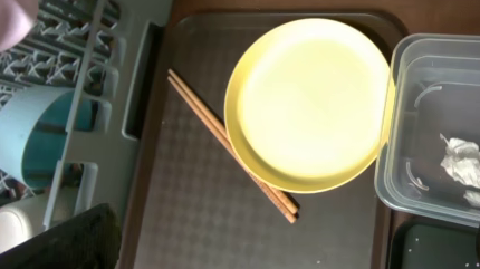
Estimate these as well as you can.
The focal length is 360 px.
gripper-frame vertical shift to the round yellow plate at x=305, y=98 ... 0.089m down
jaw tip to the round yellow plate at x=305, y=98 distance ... 0.308m
